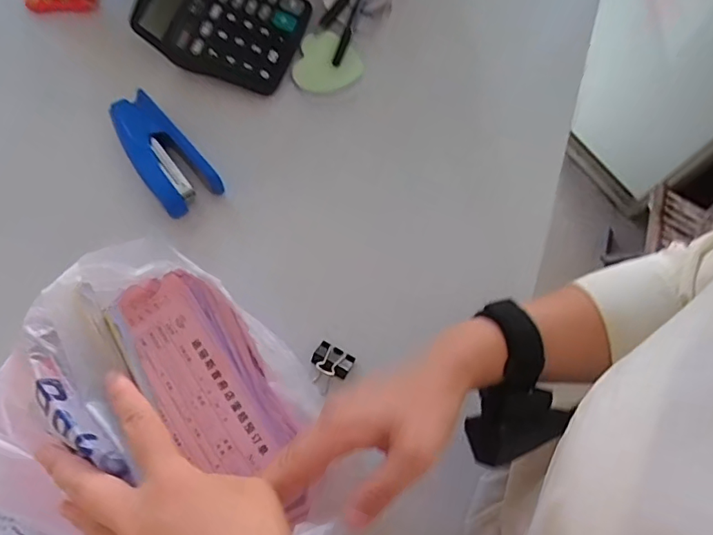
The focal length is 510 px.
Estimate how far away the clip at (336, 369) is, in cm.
41.3
